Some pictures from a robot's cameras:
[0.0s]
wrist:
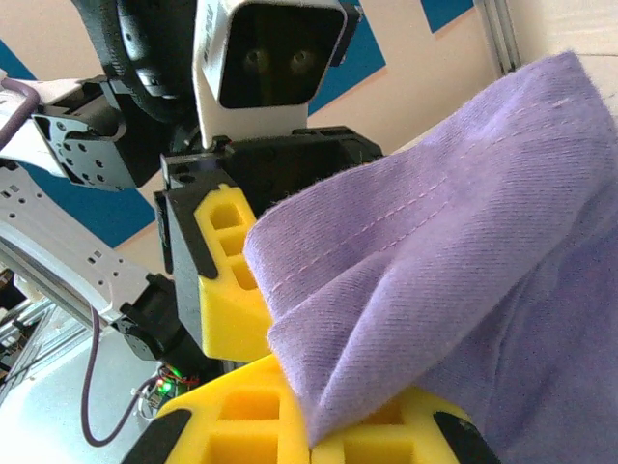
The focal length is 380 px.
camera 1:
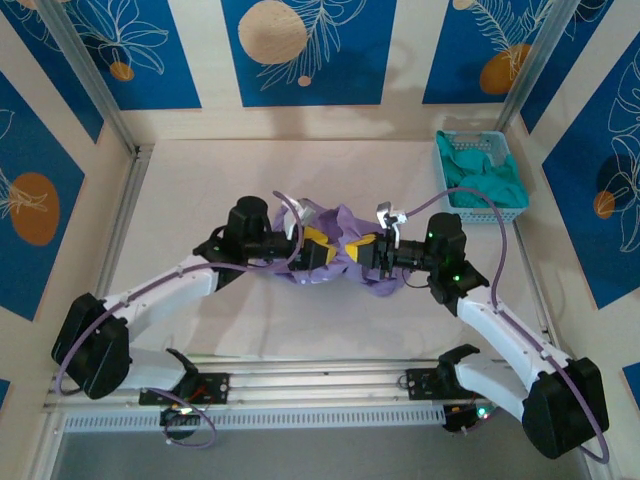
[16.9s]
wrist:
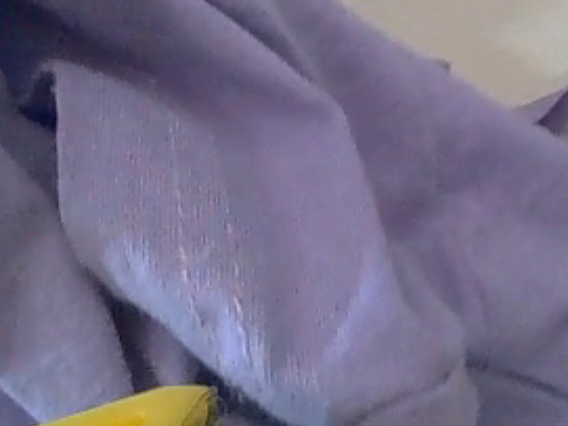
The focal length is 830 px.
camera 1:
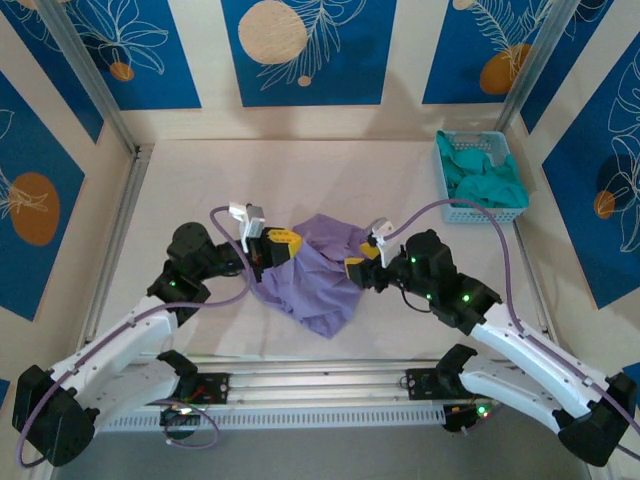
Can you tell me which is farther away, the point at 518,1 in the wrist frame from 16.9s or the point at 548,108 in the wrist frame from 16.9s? The point at 518,1 in the wrist frame from 16.9s is further.
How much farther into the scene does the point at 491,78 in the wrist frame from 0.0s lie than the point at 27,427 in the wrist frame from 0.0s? 15 cm more distance.
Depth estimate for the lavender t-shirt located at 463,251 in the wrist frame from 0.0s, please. Roughly 6 cm.
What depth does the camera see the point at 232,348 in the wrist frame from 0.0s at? I'd estimate 12 cm.
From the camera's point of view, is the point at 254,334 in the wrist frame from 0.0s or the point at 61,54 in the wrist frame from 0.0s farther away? The point at 61,54 in the wrist frame from 0.0s lies farther out.
